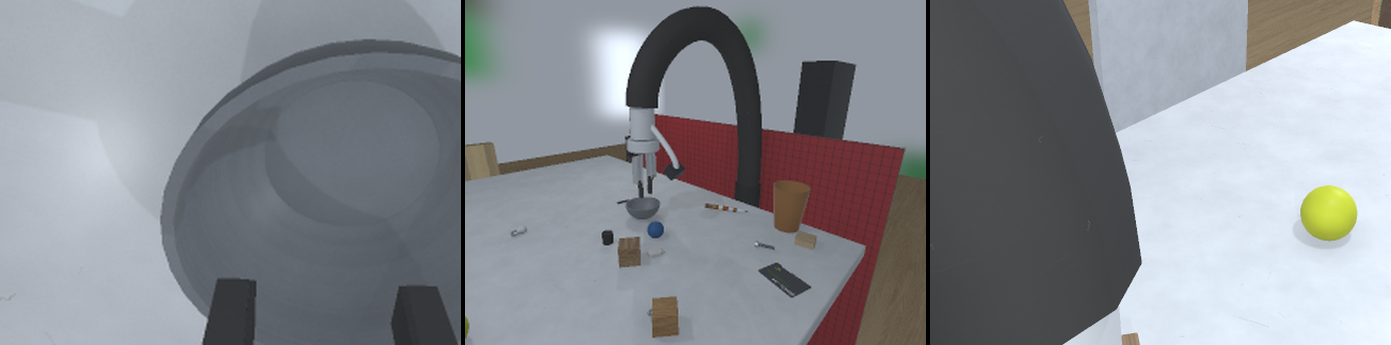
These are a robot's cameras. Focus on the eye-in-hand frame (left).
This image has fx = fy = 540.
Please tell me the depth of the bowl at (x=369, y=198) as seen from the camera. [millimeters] About 156 mm.
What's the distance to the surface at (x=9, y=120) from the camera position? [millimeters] It's about 158 mm away.
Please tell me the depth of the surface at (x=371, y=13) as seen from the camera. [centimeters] Around 13 cm.
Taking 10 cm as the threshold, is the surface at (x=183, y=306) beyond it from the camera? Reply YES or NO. YES
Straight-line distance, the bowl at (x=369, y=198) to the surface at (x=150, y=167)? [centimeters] Looks like 7 cm.
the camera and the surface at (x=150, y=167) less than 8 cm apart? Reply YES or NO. NO
